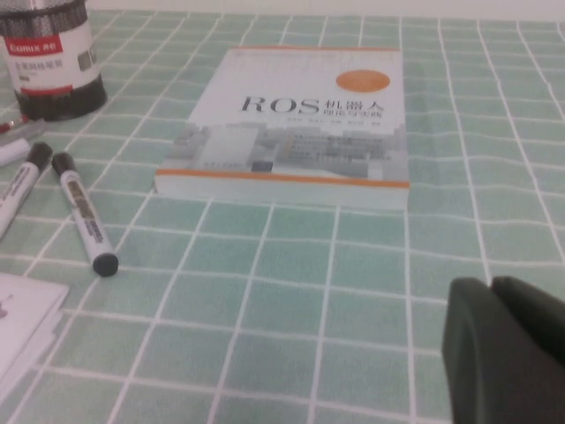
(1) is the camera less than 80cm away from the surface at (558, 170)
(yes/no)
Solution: Yes
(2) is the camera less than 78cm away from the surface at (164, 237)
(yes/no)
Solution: Yes
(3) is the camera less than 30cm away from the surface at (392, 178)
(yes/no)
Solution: No
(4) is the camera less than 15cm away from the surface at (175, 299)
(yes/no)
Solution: No
